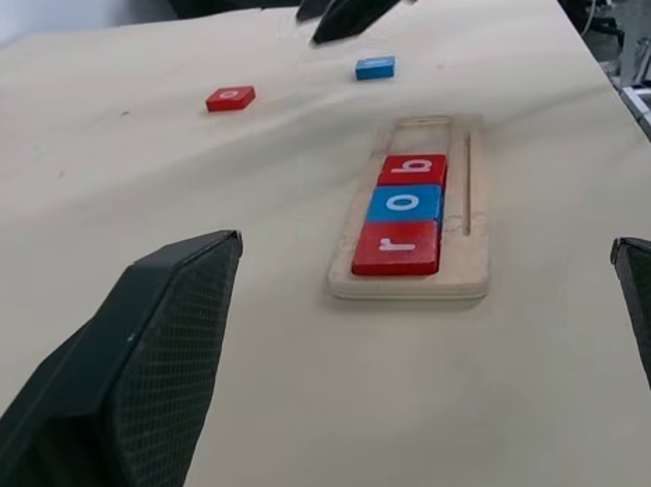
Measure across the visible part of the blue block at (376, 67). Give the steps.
Actual size ≈ 3.0 cm
Endpoints: (354, 70), (395, 66)
Size in pixels = √((395 − 354)² + (70 − 66)²) = 41 px
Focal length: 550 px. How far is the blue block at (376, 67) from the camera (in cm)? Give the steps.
Depth = focal length × actual size / size in pixels = 550 × 3.0 / 41 = 40.2 cm
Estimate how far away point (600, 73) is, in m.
0.361
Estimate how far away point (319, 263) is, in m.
0.219
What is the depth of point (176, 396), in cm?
7.0
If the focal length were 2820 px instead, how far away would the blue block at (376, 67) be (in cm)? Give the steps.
Depth = focal length × actual size / size in pixels = 2820 × 3.0 / 41 = 206.3 cm
